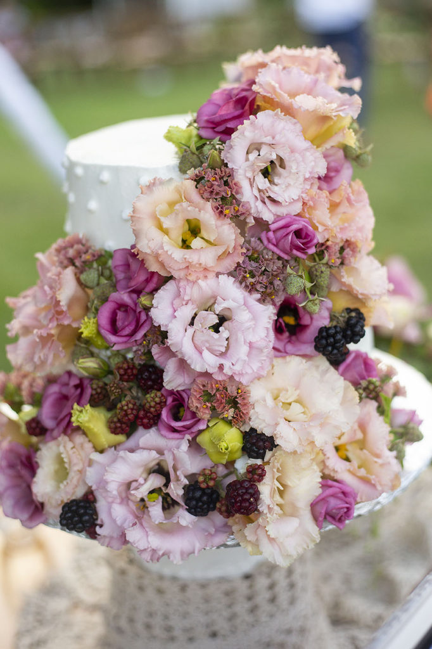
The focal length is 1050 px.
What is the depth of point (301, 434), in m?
0.557
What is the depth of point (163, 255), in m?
0.546
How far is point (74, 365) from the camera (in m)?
0.615
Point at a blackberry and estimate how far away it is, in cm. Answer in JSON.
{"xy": [331, 344], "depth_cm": 56.9}
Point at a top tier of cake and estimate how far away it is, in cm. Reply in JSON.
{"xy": [115, 176], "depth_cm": 60.1}
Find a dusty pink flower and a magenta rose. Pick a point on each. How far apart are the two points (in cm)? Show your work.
Dusty pink flower: pixel (296, 59), depth ≈ 60.3 cm
Magenta rose: pixel (63, 403), depth ≈ 60.5 cm
Gap across the image ≈ 24.0 cm
Depth gap = 60.5 - 60.3 = 0.2 cm
Distance = √(gap across the image² + depth gap²) = √(24.0² + 0.2²) = 24.0 cm
